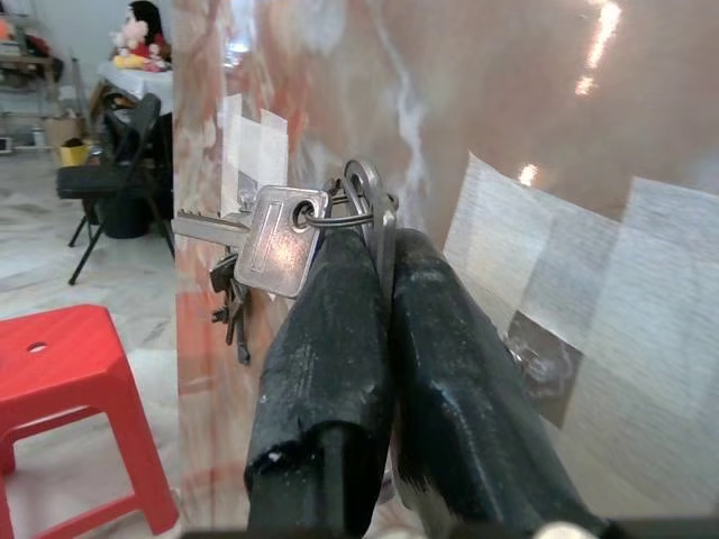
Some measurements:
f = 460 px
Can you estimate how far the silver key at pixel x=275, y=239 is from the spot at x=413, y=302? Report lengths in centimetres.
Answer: 5.0 centimetres
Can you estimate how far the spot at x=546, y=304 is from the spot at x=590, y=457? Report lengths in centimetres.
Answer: 4.0 centimetres
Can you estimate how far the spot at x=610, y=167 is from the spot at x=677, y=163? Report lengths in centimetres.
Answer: 1.4 centimetres
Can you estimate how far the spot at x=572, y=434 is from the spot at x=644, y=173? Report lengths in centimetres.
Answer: 6.8 centimetres
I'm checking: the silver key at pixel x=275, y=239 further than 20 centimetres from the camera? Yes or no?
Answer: no
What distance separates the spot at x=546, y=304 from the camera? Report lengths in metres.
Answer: 0.123 metres
